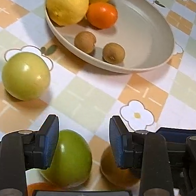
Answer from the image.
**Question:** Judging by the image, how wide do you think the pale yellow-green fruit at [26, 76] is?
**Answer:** It's about 4.7 cm across.

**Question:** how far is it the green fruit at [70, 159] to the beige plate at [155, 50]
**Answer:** Around 23.2 cm, point to point.

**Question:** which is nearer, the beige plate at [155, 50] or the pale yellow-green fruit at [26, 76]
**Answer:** Going with the pale yellow-green fruit.

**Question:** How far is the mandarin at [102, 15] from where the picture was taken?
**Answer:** Its depth is about 33.7 cm.

